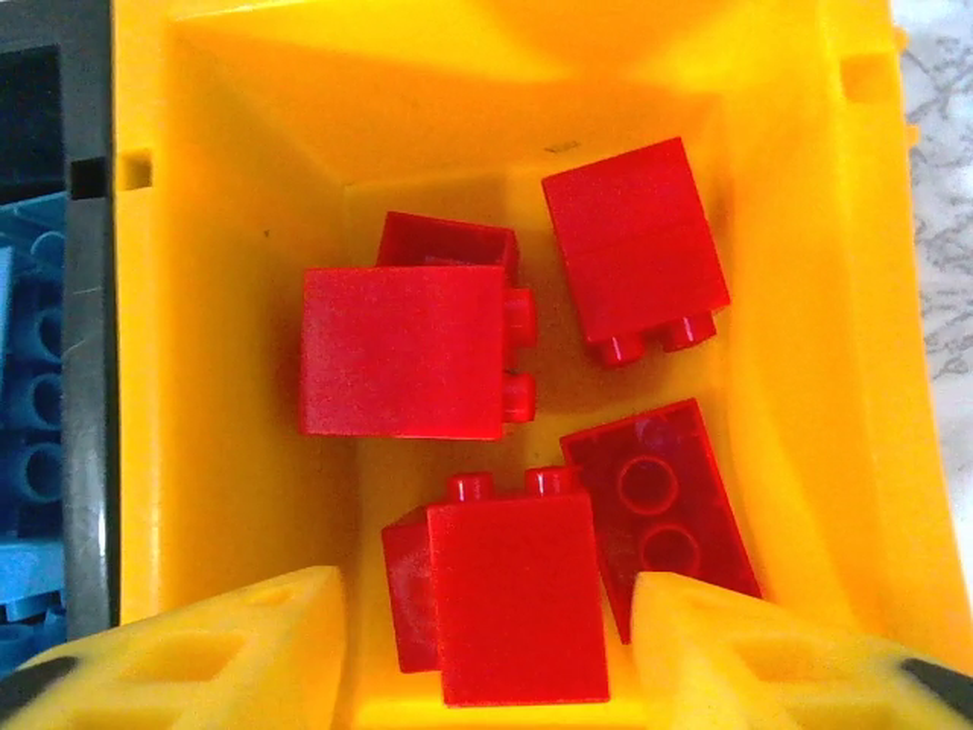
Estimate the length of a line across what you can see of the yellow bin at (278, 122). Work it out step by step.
True size ≈ 12.0 cm
Edges: (120, 363), (923, 363)
Size in the image = 923 - 120 = 803 px
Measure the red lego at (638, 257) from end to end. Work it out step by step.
True size ≈ 4.4 cm
Edges: (609, 159), (667, 350)
Size in the image = √((667 - 609)² + (350 - 159)²) = 200 px
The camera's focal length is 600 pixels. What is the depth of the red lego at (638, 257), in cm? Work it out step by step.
Distance from the camera = focal length · true size / size in the image = 600 · 4.4 / 200 = 13.2 cm
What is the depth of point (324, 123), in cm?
12.9
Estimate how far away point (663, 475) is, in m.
0.132
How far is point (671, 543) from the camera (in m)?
0.131
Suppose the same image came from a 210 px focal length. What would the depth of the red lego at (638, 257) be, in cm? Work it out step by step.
Distance from the camera = focal length · true size / size in the image = 210 · 4.4 / 200 = 4.6 cm
